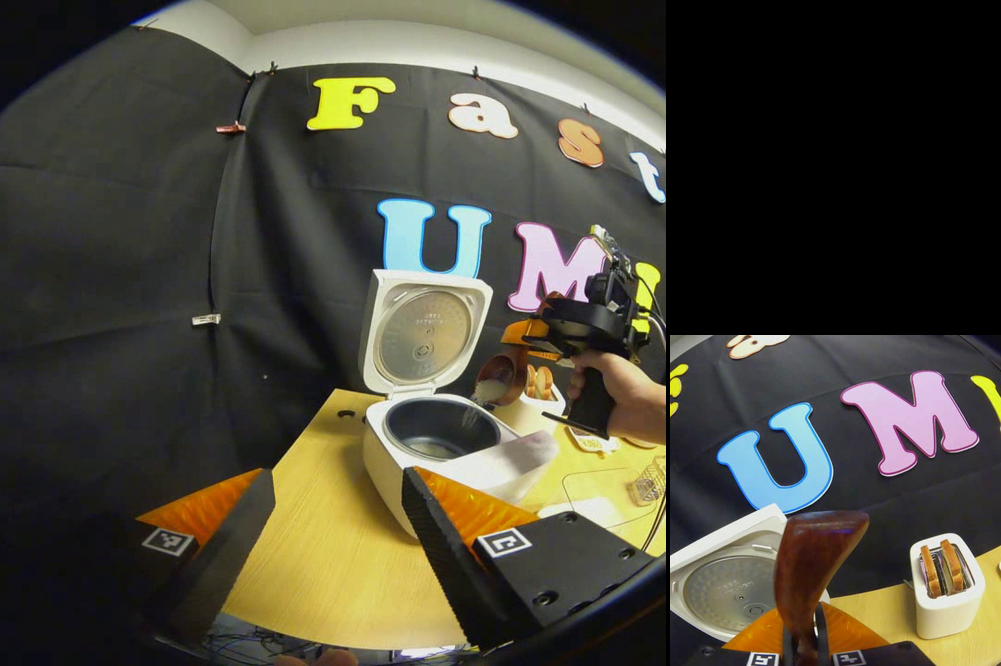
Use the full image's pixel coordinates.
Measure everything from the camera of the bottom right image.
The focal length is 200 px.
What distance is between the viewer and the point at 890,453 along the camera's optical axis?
1.606 ft

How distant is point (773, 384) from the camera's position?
1.505 feet

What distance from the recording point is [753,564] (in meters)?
0.203

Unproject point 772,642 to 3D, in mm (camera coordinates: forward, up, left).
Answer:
(65, -79, 27)

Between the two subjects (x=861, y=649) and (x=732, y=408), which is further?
(x=732, y=408)

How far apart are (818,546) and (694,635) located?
1033mm

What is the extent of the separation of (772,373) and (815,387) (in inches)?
6.27

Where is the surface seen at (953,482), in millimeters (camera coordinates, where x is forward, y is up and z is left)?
(487, 65, -356)

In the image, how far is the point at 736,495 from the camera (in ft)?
1.789

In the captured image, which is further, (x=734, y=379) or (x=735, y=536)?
(x=734, y=379)

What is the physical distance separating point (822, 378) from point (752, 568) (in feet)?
1.846

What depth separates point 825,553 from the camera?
0.062m

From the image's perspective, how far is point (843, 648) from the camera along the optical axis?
0.209 ft

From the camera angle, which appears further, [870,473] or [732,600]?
[870,473]

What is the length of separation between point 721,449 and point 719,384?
30.4 cm

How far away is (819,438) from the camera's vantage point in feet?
1.625

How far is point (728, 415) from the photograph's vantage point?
0.502 m

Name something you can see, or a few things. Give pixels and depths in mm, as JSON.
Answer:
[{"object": "spoon", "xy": [813, 564], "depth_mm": 62}]
